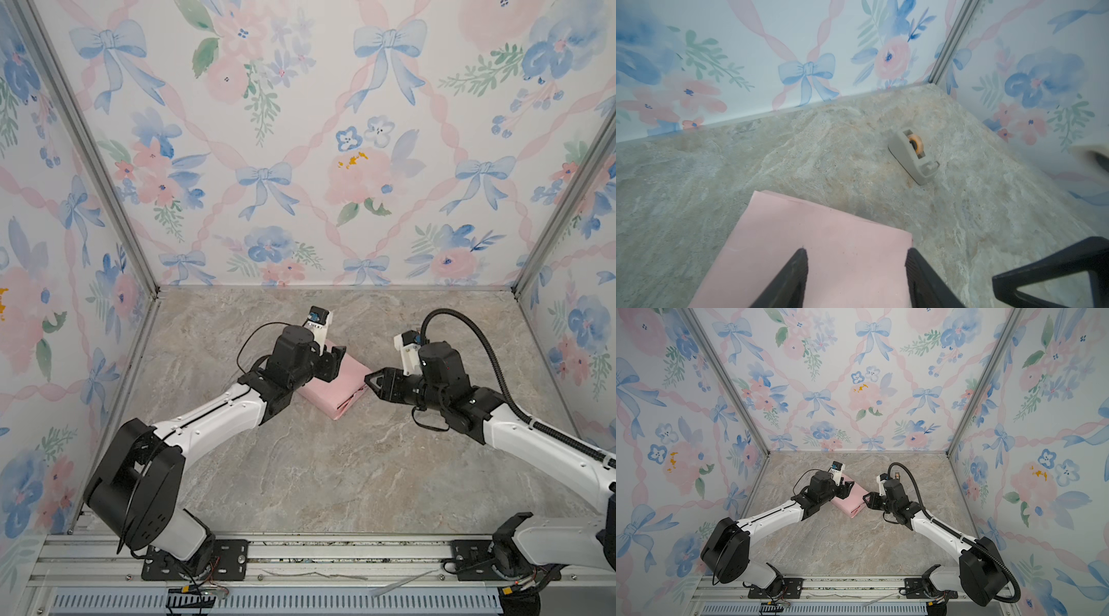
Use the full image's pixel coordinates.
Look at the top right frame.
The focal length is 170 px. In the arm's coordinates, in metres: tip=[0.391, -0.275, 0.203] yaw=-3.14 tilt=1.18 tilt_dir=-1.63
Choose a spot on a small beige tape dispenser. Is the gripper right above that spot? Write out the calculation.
Small beige tape dispenser: at (912, 157)
Going straight down, the gripper lands at: (841, 285)
Offset right in the image ≈ 0.141 m
Offset up in the image ≈ 0.215 m
Image right, in the arm's axes = (cos(yaw), sin(yaw)) = (cos(-3.14), sin(-3.14)) = (-1.000, -0.002)
Image up, in the arm's axes = (-sin(yaw), cos(yaw)) = (0.002, -1.000)
Move = offset right · image right + offset up · image up = 0.141 · (-1.000, -0.002) + 0.215 · (0.002, -1.000) = (-0.141, -0.215) m
New position = tip + move = (0.391, -0.275) + (-0.141, -0.215) = (0.250, -0.490) m
Distance to move = √((-0.141)² + (-0.215)²) = 0.257 m
Lined up (within 0.02 m)? 0.257 ≥ 0.02, so no
